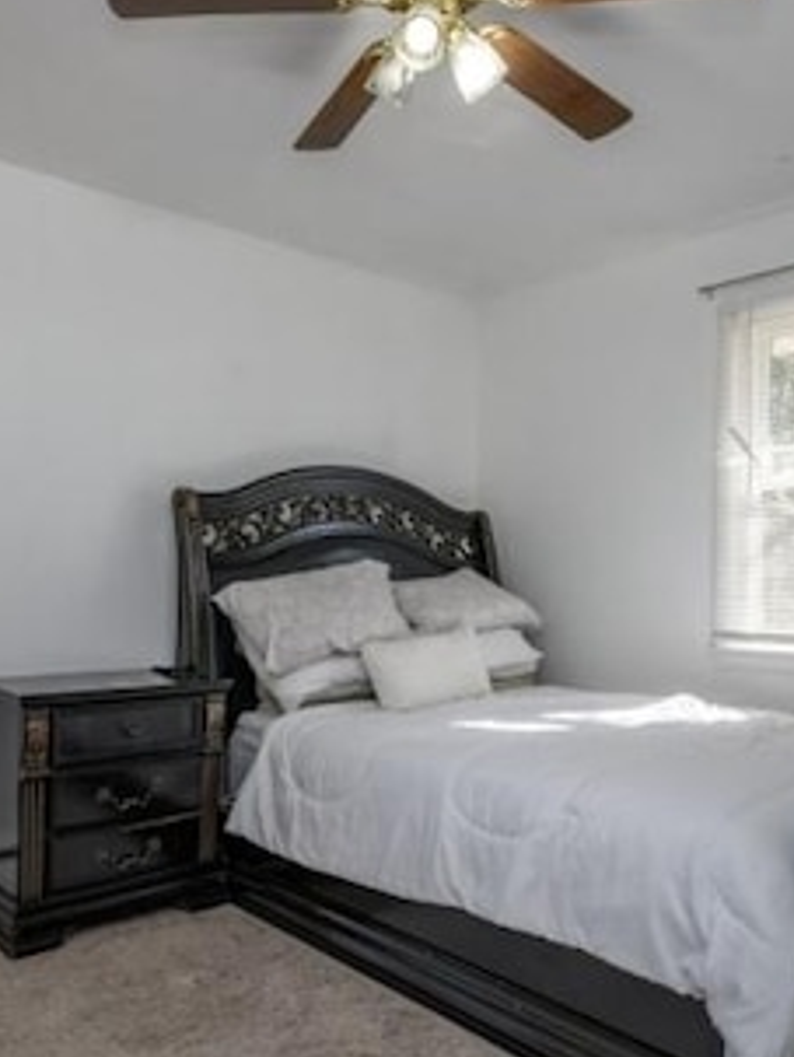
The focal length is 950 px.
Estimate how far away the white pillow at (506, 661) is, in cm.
377.9
